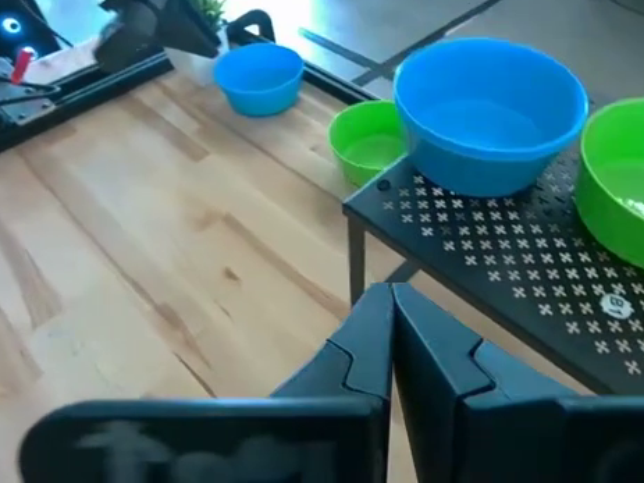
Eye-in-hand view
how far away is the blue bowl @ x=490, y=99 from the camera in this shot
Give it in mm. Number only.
336
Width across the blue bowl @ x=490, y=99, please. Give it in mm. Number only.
112
